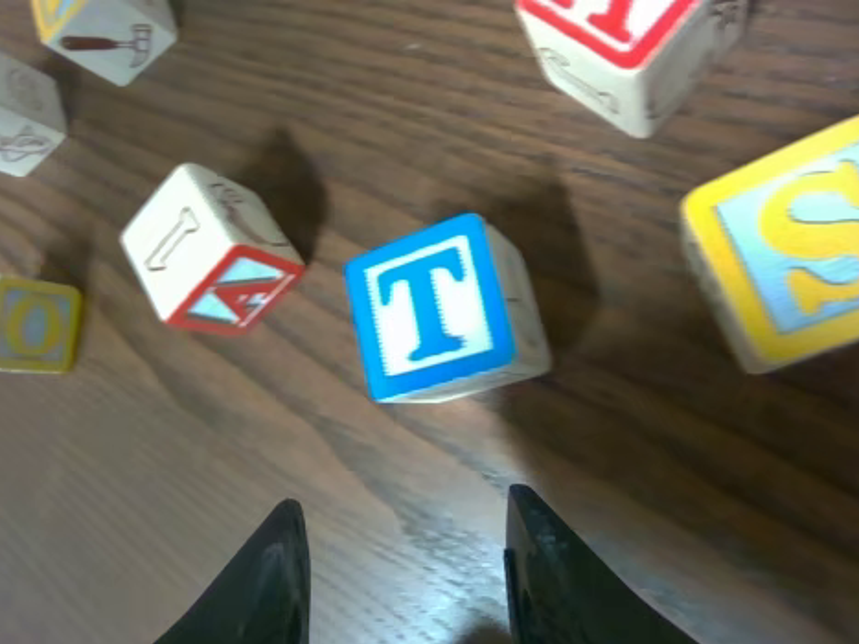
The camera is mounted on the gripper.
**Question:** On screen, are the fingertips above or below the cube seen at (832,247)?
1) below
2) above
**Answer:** 1

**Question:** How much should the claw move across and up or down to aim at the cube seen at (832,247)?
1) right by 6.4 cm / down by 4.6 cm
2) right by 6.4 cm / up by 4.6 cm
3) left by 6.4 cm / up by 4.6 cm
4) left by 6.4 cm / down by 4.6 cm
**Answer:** 2

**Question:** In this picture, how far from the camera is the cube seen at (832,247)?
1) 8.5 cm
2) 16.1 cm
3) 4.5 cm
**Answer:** 1

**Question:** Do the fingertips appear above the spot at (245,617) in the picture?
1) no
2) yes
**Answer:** 2

